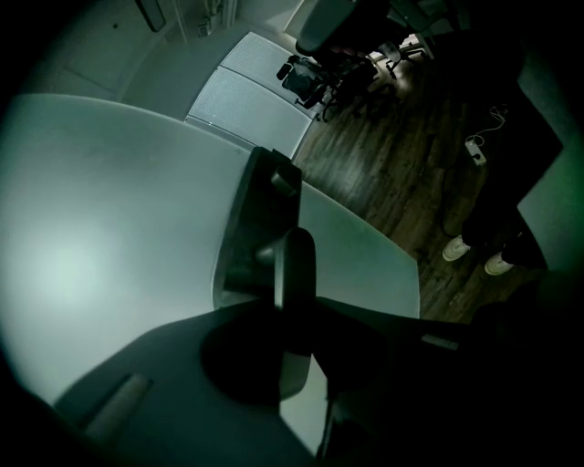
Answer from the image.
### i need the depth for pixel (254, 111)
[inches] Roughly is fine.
around 82 in

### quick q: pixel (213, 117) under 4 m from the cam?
yep

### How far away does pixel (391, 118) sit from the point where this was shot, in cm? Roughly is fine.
around 100 cm

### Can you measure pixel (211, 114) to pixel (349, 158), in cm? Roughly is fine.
around 249 cm

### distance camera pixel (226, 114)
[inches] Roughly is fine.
around 76 in

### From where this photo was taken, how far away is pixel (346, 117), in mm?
around 1632 mm

